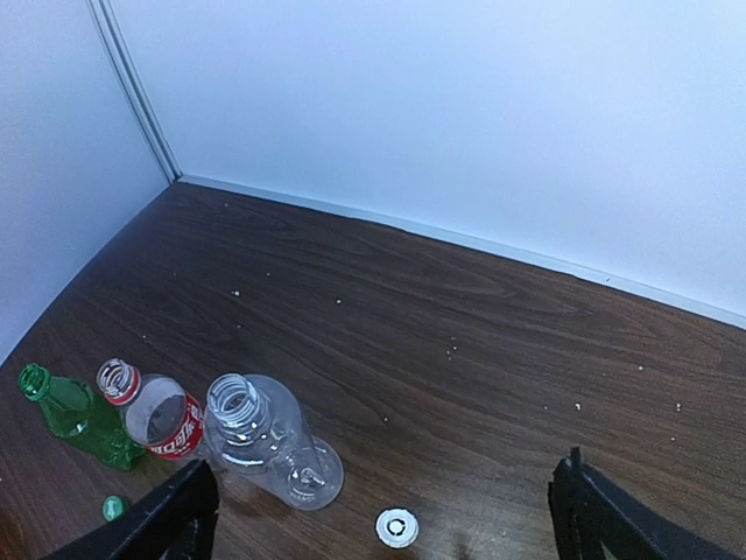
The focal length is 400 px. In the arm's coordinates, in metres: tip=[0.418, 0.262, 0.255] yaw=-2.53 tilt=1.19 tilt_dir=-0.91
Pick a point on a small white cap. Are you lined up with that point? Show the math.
Small white cap: at (398, 527)
Going straight down, the gripper lands at: (425, 555)
Offset right in the image ≈ -0.019 m
Offset up in the image ≈ 0.021 m
Image right, in the arm's axes = (cos(yaw), sin(yaw)) = (cos(-2.53), sin(-2.53)) = (-0.819, -0.574)
Image up, in the arm's axes = (-sin(yaw), cos(yaw)) = (0.574, -0.819)
Move = offset right * image right + offset up * image up = -0.019 * (-0.819, -0.574) + 0.021 * (0.574, -0.819) = (0.028, -0.006) m
Goal = tip + move = (0.418, 0.262) + (0.028, -0.006) = (0.446, 0.256) m
Distance to move = sqrt(0.028^2 + (-0.006)^2) = 0.029 m
Lined up (within 0.02 m)? 0.029 >= 0.02, so no
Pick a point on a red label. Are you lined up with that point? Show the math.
Red label: at (188, 436)
Going straight down, the gripper lands at: (425, 555)
Offset right in the image ≈ -0.177 m
Offset up in the image ≈ 0.075 m
Image right, in the arm's axes = (cos(yaw), sin(yaw)) = (cos(-2.53), sin(-2.53)) = (-0.819, -0.574)
Image up, in the arm's axes = (-sin(yaw), cos(yaw)) = (0.574, -0.819)
Move = offset right * image right + offset up * image up = -0.177 * (-0.819, -0.574) + 0.075 * (0.574, -0.819) = (0.188, 0.040) m
Goal = tip + move = (0.418, 0.262) + (0.188, 0.040) = (0.606, 0.302) m
Distance to move = sqrt(0.188^2 + 0.040^2) = 0.192 m
Lined up (within 0.02 m)? 0.192 >= 0.02, so no
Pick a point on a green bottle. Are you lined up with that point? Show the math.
Green bottle: at (82, 419)
Going straight down, the gripper lands at: (425, 555)
Offset right in the image ≈ -0.288 m
Offset up in the image ≈ 0.074 m
Image right, in the arm's axes = (cos(yaw), sin(yaw)) = (cos(-2.53), sin(-2.53)) = (-0.819, -0.574)
Image up, in the arm's axes = (-sin(yaw), cos(yaw)) = (0.574, -0.819)
Move = offset right * image right + offset up * image up = -0.288 * (-0.819, -0.574) + 0.074 * (0.574, -0.819) = (0.278, 0.105) m
Goal = tip + move = (0.418, 0.262) + (0.278, 0.105) = (0.696, 0.367) m
Distance to move = sqrt(0.278^2 + 0.105^2) = 0.297 m
Lined up (within 0.02 m)? 0.297 >= 0.02, so no
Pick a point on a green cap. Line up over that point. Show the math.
Green cap: at (114, 506)
Going straight down, the gripper lands at: (425, 555)
Offset right in the image ≈ -0.304 m
Offset up in the image ≈ 0.014 m
Image right, in the arm's axes = (cos(yaw), sin(yaw)) = (cos(-2.53), sin(-2.53)) = (-0.819, -0.574)
Image up, in the arm's axes = (-sin(yaw), cos(yaw)) = (0.574, -0.819)
Move = offset right * image right + offset up * image up = -0.304 * (-0.819, -0.574) + 0.014 * (0.574, -0.819) = (0.257, 0.163) m
Goal = tip + move = (0.418, 0.262) + (0.257, 0.163) = (0.675, 0.425) m
Distance to move = sqrt(0.257^2 + 0.163^2) = 0.304 m
Lined up before moving (within 0.02 m)? 0.304 >= 0.02, so no
